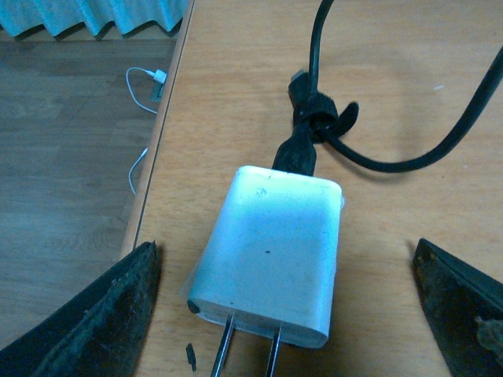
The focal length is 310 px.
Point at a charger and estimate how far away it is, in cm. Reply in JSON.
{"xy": [264, 276], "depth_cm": 8.4}
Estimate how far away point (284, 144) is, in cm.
12.4
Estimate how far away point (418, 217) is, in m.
0.120
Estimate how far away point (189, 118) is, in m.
0.158
